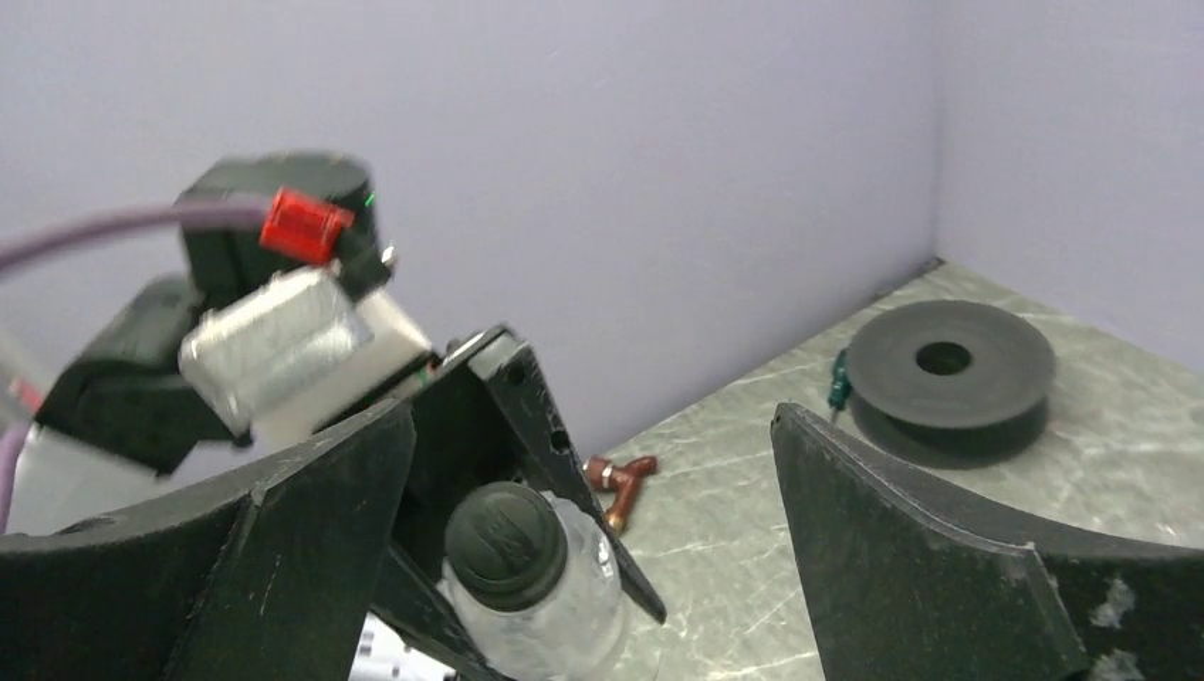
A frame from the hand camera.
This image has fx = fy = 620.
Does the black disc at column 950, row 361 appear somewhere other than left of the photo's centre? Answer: Yes.
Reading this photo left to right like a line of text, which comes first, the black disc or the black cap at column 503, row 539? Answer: The black cap.
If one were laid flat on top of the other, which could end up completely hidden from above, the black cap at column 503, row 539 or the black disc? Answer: The black cap.
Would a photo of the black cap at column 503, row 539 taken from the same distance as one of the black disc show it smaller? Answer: Yes.
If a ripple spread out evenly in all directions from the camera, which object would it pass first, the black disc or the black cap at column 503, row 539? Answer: The black cap.
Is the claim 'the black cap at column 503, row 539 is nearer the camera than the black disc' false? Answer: No.
